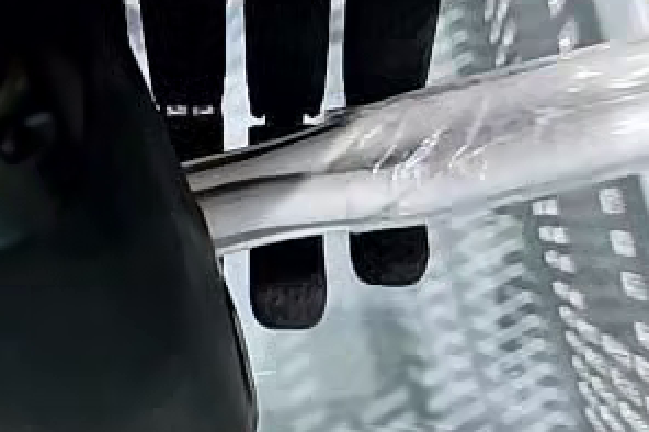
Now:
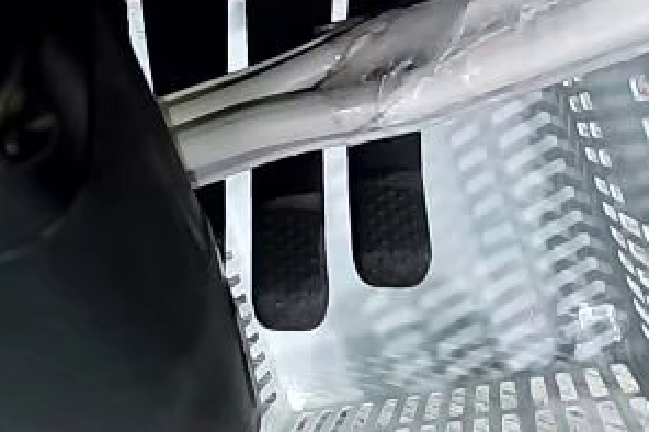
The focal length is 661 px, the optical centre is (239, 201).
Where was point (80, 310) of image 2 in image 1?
on the gripper
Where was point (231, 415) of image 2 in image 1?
on the gripper
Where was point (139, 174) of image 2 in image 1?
on the gripper
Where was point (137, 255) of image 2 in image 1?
on the gripper
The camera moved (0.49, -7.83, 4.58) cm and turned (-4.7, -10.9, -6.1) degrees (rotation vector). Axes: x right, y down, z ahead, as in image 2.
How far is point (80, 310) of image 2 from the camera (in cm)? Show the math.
Same point in image 1: it moves with the camera, so can't triangulate
Depth ≈ 6.8 cm
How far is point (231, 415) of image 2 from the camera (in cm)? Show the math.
Same point in image 1: it moves with the camera, so can't triangulate
Depth ≈ 9.6 cm
